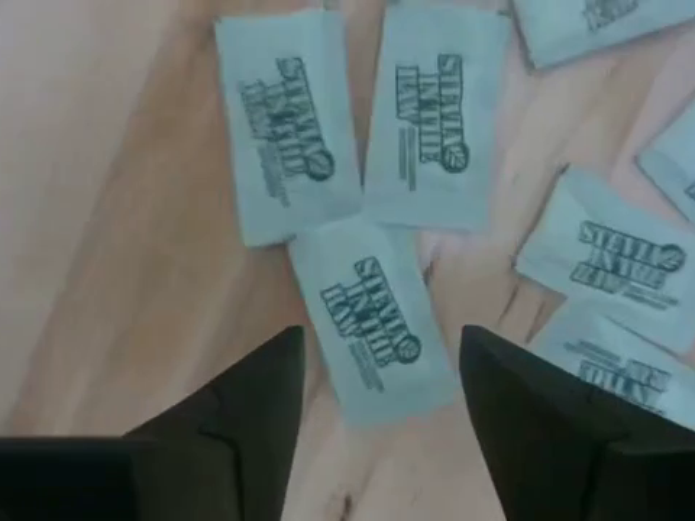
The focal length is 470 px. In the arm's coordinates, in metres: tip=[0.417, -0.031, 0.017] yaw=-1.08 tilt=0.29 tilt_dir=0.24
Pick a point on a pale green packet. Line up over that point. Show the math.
Pale green packet: at (281, 51)
Where the gripper would land: (367, 318)
Error right in the picture ≈ -0.023 m
Error up in the picture ≈ 0.075 m
Picture right, in the arm's axes = (cos(yaw), sin(yaw)) = (cos(-1.08), sin(-1.08)) = (0.471, -0.882)
Picture up, in the arm's axes = (-sin(yaw), cos(yaw)) = (0.882, 0.471)
Move = error right × picture right + error up × picture up = -0.023 × (0.471, -0.882) + 0.075 × (0.882, 0.471) = (0.055, 0.056) m
New position = tip + move = (0.417, -0.031) + (0.055, 0.056) = (0.472, 0.025) m
Distance to move = √(0.055² + 0.056²) = 0.078 m
Lined up already (within 0.02 m)? 0.078 ≥ 0.02, so no
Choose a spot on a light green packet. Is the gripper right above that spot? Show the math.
Light green packet: at (445, 41)
Where the gripper would land: (367, 318)
Error right in the picture ≈ 0.021 m
Error up in the picture ≈ 0.078 m
Picture right, in the arm's axes = (cos(yaw), sin(yaw)) = (cos(-1.08), sin(-1.08)) = (0.471, -0.882)
Picture up, in the arm's axes = (-sin(yaw), cos(yaw)) = (0.882, 0.471)
Move = error right × picture right + error up × picture up = 0.021 × (0.471, -0.882) + 0.078 × (0.882, 0.471) = (0.079, 0.018) m
New position = tip + move = (0.417, -0.031) + (0.079, 0.018) = (0.496, -0.013) m
Distance to move = √(0.079² + 0.018²) = 0.081 m
Lined up (within 0.02 m)? 0.081 ≥ 0.02, so no
